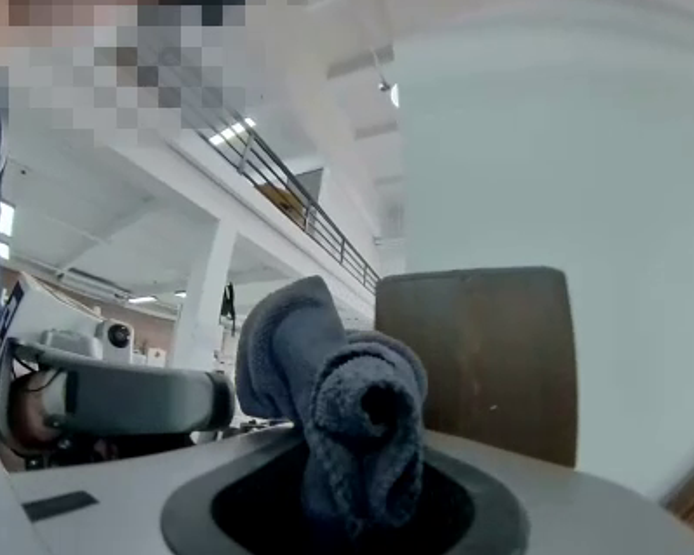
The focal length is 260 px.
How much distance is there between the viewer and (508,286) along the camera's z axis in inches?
6.76

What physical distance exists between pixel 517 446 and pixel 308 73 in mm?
5158

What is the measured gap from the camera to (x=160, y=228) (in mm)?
2786

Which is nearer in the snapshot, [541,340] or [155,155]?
[541,340]

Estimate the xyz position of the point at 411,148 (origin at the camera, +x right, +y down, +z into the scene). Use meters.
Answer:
(0.111, -0.228, 0.435)

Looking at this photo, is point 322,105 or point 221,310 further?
point 322,105

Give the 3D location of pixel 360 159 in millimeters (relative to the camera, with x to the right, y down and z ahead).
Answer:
(289, -2594, 5543)

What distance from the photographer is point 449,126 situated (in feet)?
1.382

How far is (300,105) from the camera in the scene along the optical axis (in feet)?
14.156

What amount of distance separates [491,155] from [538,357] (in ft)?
1.145

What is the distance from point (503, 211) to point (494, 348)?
0.254 metres

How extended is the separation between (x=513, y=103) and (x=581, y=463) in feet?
1.858

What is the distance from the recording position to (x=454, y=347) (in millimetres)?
174

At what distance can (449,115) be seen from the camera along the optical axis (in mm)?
429

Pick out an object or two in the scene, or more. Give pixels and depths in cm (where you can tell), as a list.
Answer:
- cloth (348, 406)
- post (206, 287): 201.0 cm

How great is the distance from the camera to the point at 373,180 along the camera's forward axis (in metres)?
6.110

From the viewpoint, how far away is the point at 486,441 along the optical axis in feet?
0.466

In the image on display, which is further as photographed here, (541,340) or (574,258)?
(574,258)
